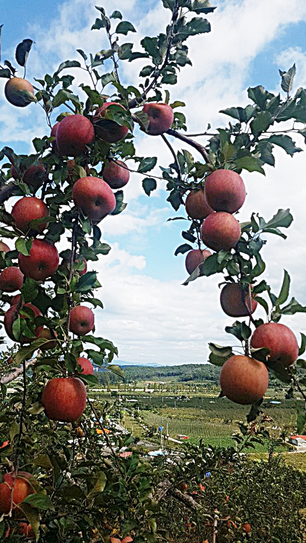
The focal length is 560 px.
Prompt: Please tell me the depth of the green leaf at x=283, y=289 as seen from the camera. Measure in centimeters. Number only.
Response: 94.4

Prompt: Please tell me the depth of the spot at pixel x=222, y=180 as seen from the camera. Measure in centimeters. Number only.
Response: 100.5

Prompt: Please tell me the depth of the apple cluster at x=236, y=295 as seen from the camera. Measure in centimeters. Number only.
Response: 100.5

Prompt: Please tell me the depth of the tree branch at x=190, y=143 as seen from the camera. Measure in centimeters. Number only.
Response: 118.6

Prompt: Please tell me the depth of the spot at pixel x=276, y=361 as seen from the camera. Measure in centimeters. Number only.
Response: 93.8

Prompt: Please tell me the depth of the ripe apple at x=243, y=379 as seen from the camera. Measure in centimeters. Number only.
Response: 89.2

